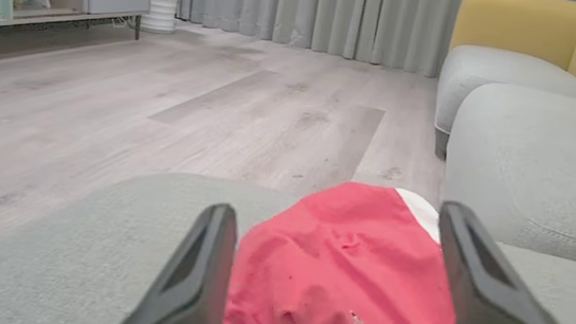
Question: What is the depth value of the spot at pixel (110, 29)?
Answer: 311.3 cm

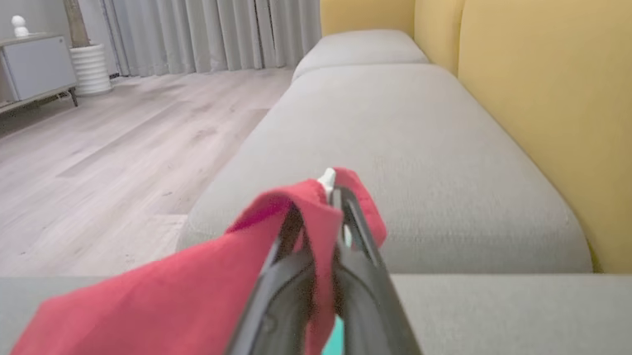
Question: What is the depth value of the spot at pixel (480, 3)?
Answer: 113.6 cm

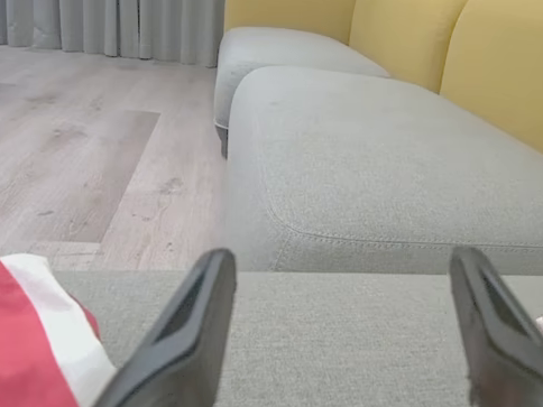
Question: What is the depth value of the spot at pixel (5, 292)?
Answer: 25.8 cm

